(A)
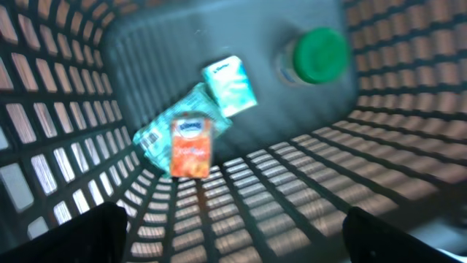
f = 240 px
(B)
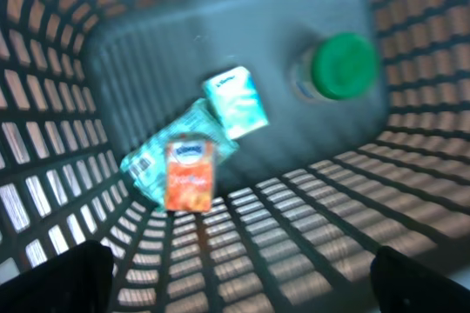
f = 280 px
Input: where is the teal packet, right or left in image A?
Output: Left
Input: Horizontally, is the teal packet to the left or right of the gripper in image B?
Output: Left
